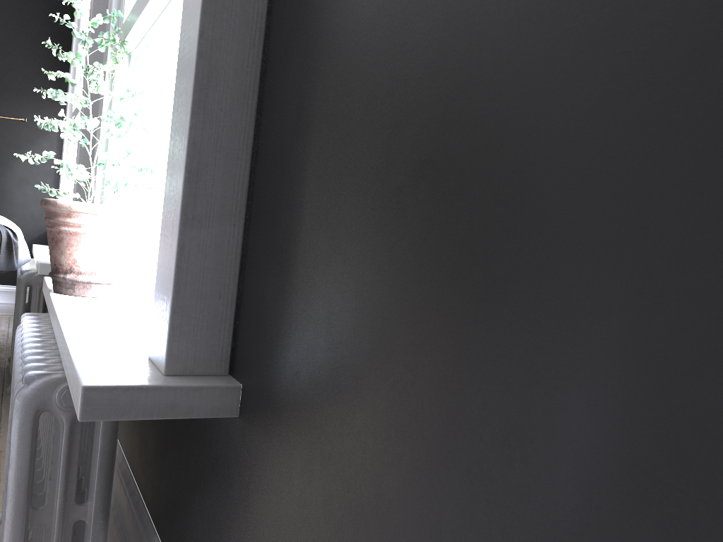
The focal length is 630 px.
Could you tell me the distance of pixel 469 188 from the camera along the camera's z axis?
2.19 ft

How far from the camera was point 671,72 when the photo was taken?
467 mm

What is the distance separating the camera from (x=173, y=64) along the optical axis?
110 inches

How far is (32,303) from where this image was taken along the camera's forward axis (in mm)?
4066

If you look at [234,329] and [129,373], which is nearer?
[129,373]

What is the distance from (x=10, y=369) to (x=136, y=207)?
1993mm

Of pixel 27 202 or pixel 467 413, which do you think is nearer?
pixel 467 413

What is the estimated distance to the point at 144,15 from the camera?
2104mm

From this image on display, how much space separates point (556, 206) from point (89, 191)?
226 cm

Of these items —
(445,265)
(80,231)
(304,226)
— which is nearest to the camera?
(445,265)

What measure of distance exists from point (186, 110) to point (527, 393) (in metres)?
0.96

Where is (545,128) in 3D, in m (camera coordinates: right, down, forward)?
(0.17, -0.14, 0.58)

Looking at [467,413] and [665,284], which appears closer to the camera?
[665,284]

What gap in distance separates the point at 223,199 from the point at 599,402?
3.09 ft

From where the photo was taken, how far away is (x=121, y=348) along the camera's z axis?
57.7 inches

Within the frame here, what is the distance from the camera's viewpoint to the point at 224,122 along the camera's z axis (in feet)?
4.13

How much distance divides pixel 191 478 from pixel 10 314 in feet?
21.2

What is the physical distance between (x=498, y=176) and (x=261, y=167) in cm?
72

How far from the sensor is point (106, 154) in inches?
88.9

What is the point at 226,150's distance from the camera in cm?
127

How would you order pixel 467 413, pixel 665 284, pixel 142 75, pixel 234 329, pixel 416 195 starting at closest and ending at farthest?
pixel 665 284 < pixel 467 413 < pixel 416 195 < pixel 234 329 < pixel 142 75

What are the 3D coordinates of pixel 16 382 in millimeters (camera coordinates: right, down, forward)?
(-923, 264, 1675)

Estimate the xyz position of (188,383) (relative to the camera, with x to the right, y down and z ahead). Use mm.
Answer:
(-336, 195, 1218)
